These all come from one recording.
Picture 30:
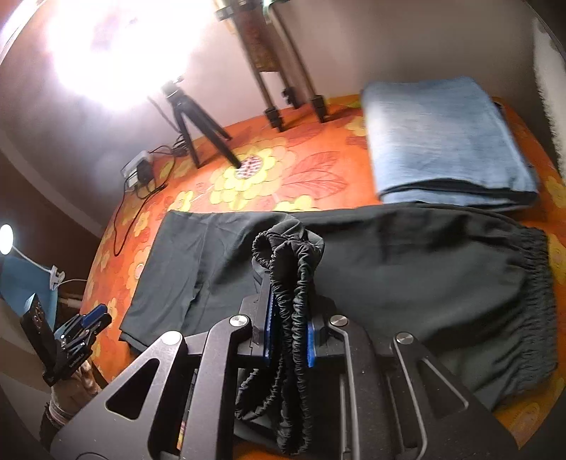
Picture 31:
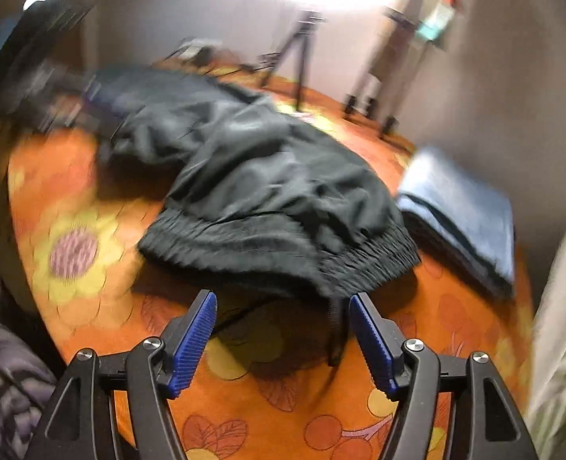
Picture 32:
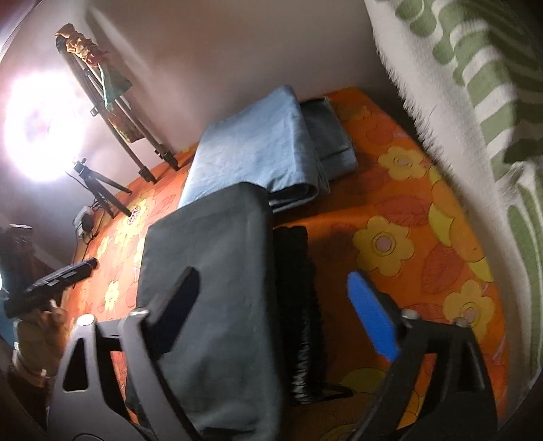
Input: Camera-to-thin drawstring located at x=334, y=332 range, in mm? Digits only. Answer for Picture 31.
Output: 182
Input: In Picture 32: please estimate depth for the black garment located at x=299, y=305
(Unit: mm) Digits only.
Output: 154
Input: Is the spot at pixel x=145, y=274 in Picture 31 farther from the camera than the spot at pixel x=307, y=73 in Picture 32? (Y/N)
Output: N.
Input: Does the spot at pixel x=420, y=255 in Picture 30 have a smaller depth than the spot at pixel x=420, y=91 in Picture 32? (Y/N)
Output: Y.
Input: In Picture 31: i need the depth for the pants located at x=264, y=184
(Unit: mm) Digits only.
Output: 220
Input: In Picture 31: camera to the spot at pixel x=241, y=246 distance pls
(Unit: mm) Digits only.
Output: 177
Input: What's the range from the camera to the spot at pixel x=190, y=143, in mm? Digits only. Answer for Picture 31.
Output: 241
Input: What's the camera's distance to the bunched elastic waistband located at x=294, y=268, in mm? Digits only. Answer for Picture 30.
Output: 104
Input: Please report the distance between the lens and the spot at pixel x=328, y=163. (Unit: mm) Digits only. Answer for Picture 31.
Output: 292
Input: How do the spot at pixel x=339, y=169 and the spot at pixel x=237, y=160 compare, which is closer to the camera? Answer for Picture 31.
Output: spot at pixel x=237, y=160
